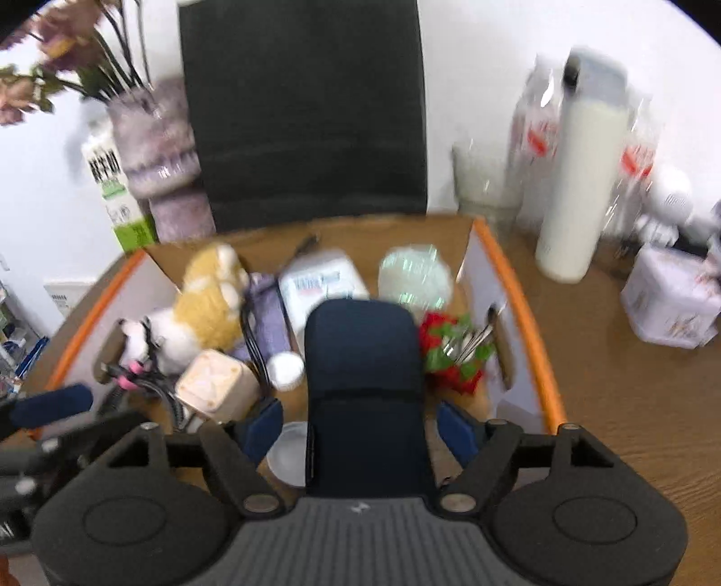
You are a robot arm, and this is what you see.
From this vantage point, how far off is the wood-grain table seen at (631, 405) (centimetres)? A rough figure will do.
19 cm
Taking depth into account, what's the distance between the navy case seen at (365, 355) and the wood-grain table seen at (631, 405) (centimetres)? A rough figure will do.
22 cm
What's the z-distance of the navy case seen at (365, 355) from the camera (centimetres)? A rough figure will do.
19 cm
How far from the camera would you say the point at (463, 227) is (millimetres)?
264 mm
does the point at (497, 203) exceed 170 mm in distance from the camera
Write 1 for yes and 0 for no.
1
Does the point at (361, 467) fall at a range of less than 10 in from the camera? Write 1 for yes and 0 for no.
1
